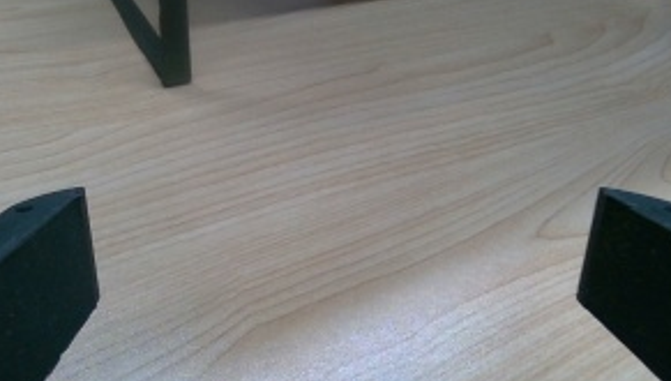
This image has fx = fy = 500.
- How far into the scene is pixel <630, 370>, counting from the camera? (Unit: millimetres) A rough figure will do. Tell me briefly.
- 186 millimeters from the camera.
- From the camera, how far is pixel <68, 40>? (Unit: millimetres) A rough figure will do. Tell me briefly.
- Close to 327 millimeters.
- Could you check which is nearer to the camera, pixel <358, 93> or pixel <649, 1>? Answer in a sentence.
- It looks like pixel <358, 93> is nearer.
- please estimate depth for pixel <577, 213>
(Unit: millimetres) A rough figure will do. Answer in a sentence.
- Its depth is about 248 millimeters.
